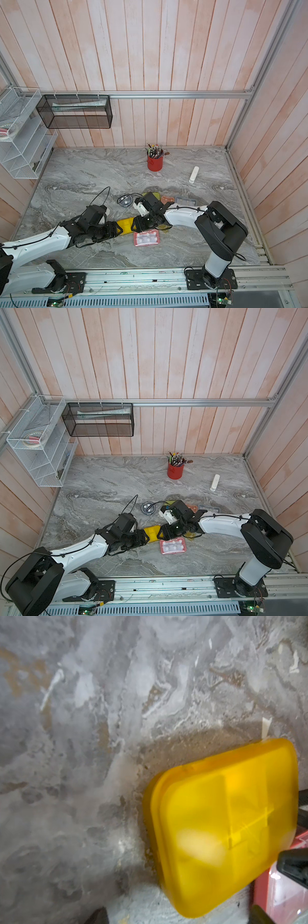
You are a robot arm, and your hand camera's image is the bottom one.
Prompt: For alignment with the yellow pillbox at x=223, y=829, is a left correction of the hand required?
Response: no

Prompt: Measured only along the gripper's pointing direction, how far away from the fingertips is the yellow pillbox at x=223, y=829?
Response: about 19 millimetres

